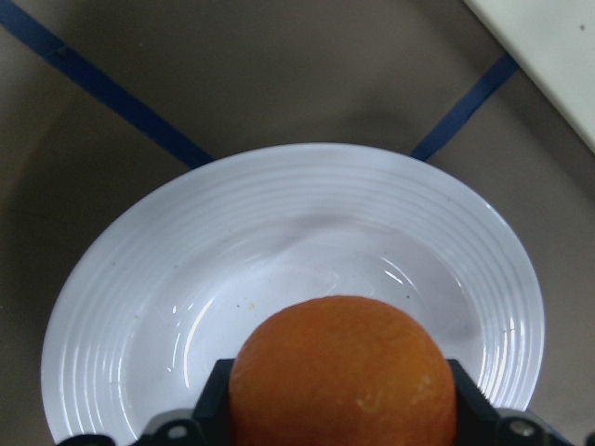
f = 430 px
<question>Assess if pixel (515, 19) is at a larger distance from the camera than pixel (178, 430).
a) No
b) Yes</question>
<answer>b) Yes</answer>
<question>Give me the range from the camera to pixel (82, 374).
a) 27.5 cm
b) 17.6 cm
c) 43.0 cm</question>
<answer>b) 17.6 cm</answer>
<question>How far back from the lens is pixel (550, 133)?
a) 14.0 cm
b) 20.2 cm</question>
<answer>b) 20.2 cm</answer>
